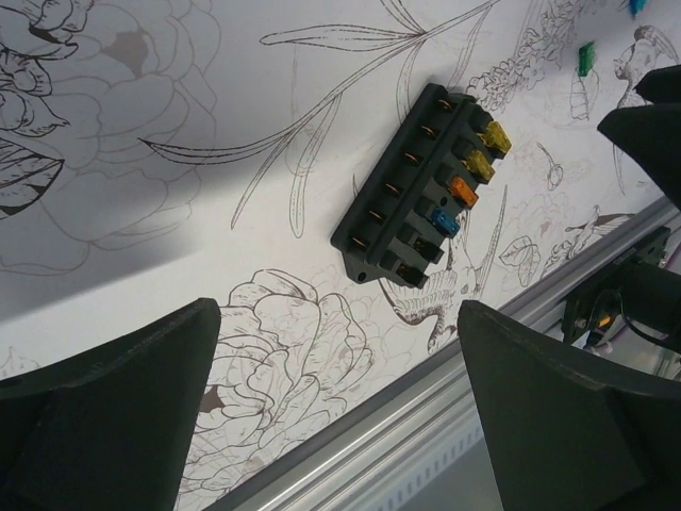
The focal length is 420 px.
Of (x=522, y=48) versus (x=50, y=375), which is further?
(x=522, y=48)

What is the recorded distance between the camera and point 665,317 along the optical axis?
16.26 inches

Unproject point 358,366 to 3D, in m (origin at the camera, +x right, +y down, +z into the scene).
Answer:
(0.011, 0.069, 0.262)

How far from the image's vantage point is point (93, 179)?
138mm

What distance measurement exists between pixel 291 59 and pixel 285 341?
0.134 m

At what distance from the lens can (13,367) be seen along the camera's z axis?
0.481 ft

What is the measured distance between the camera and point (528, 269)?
13.51 inches

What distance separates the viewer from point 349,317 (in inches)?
9.41

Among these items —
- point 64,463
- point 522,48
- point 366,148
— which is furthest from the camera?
point 522,48

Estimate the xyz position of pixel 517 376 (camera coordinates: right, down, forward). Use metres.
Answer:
(0.043, 0.029, 0.100)

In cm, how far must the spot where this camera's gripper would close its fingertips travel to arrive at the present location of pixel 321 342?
8.9

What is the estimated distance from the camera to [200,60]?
0.468 ft

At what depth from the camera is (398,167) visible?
7.95 inches

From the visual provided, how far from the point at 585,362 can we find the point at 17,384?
110 millimetres

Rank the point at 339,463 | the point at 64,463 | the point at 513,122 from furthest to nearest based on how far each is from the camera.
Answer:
the point at 339,463 > the point at 513,122 > the point at 64,463

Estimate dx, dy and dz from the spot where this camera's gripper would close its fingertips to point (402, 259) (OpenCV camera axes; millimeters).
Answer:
(36, -17, 49)

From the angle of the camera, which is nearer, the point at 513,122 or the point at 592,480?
the point at 592,480

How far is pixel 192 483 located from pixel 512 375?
19.1 cm

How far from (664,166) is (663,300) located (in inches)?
10.65

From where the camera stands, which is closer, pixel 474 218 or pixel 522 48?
pixel 522 48

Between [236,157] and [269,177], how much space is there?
1.7 centimetres

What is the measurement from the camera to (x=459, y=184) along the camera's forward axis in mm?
192

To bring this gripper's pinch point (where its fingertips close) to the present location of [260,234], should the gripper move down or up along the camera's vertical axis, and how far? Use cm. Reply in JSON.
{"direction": "up", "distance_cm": 2.8}

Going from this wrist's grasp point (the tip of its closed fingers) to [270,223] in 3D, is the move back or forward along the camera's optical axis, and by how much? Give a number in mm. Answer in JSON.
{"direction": "forward", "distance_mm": 35}

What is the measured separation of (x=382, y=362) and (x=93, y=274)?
0.600ft

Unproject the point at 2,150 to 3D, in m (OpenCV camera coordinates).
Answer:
(-0.100, -0.031, 0.122)

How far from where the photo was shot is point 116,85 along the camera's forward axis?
5.19 inches
